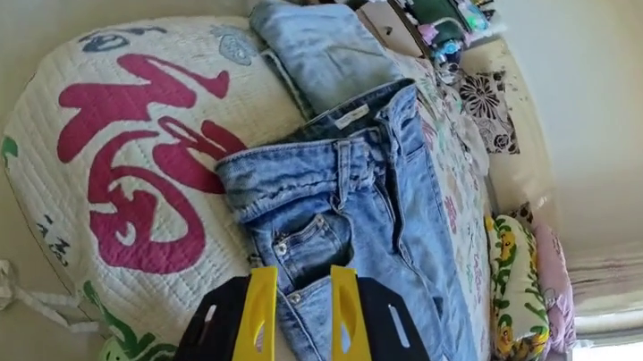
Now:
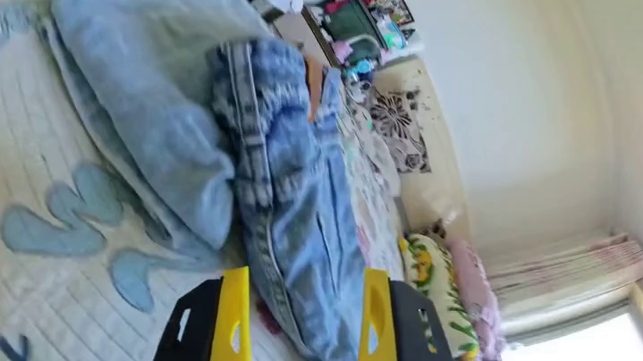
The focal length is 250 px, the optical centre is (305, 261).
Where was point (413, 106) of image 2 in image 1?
[500, 87]
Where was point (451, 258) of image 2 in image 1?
[534, 242]
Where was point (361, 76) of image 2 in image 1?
[449, 57]
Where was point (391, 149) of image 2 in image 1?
[480, 129]
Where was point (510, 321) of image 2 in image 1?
[584, 317]
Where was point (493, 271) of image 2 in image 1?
[577, 263]
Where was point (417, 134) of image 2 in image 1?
[505, 115]
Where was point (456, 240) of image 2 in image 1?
[541, 225]
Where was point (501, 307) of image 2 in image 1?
[577, 300]
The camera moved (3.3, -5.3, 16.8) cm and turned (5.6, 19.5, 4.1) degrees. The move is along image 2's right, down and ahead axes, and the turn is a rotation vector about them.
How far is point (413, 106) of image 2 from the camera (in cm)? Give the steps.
Match in image 1: (500, 87)
Lens distortion: too large to triangulate
Depth by eye: about 135.9 cm
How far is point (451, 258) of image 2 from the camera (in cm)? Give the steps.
Match in image 1: (534, 242)
Lens distortion: too large to triangulate
Depth by eye: about 154.7 cm
